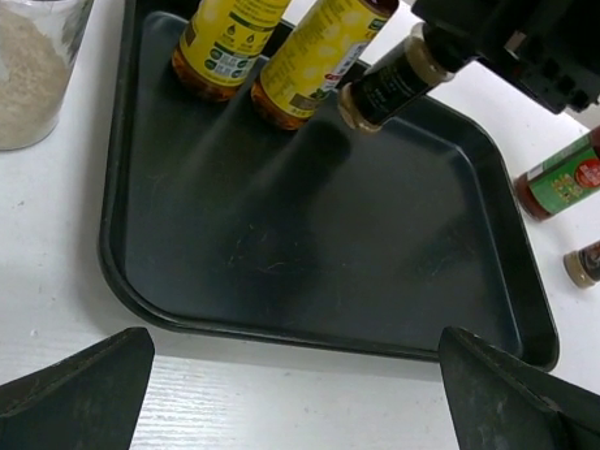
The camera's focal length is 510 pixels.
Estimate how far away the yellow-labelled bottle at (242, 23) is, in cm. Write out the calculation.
Physical size: about 3.9 cm
Edge pixels: (203, 0), (267, 37)
Size in the image = sqrt((267 - 203)^2 + (37 - 0)^2) = 74 px
Distance = focal length * physical size / size in the image = 510 * 3.9 / 74 = 26.9 cm
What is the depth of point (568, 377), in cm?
42.6
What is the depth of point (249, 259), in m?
0.28
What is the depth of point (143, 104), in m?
0.28
